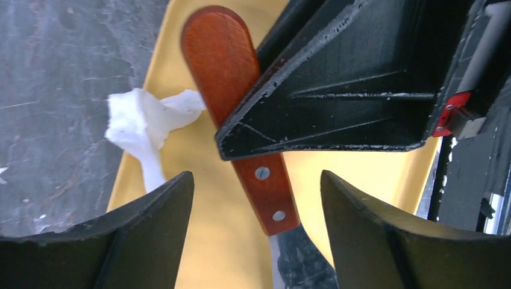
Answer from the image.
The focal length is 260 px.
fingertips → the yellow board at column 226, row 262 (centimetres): 9.1
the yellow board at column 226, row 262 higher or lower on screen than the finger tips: lower
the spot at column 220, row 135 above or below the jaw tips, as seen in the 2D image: above
